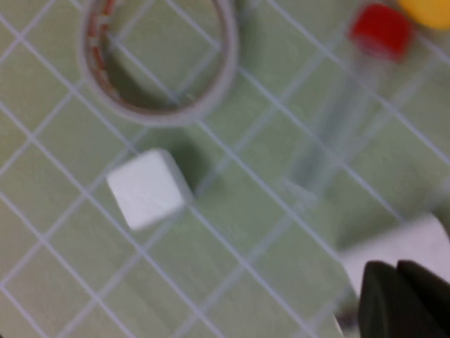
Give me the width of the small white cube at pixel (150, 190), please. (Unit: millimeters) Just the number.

42

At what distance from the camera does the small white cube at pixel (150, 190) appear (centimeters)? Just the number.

25.0

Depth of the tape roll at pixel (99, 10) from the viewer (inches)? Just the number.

11.1

